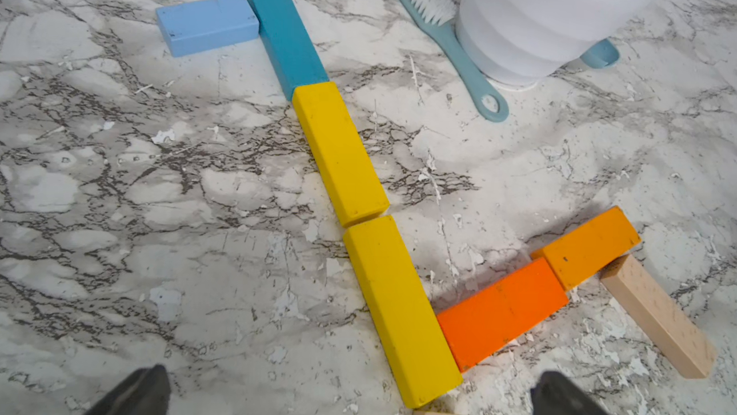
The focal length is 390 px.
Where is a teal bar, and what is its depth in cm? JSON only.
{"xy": [285, 40], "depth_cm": 26.7}
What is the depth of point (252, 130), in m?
0.246
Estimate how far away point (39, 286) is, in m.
0.179
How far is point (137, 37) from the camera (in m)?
0.253
